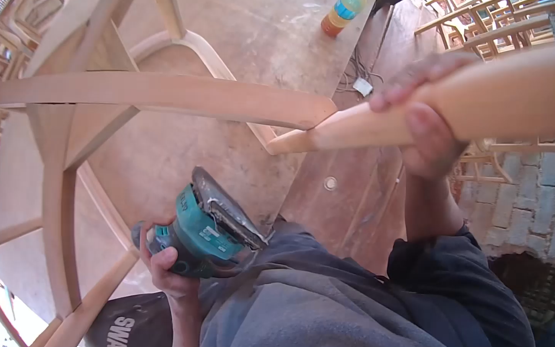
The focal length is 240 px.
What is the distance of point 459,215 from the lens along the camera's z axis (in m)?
0.270

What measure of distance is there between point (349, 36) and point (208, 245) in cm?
82.6

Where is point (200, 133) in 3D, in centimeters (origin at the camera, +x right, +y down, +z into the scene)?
(-22.6, -11.5, 65.8)

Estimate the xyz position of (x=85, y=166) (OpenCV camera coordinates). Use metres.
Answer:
(-0.584, -0.016, 0.535)

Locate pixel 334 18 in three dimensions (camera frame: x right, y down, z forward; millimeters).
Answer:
(184, -505, 629)

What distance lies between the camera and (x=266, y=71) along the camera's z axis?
2.263ft

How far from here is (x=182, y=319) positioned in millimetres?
283

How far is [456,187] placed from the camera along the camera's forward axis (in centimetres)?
187.9

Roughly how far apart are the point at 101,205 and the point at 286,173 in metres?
0.584

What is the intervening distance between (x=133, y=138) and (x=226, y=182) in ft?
1.040

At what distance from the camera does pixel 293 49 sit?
704 millimetres

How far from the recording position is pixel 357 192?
1.588 meters

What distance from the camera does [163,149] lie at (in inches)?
24.57

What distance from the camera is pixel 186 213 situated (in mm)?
261

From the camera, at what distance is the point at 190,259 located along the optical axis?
0.278 metres
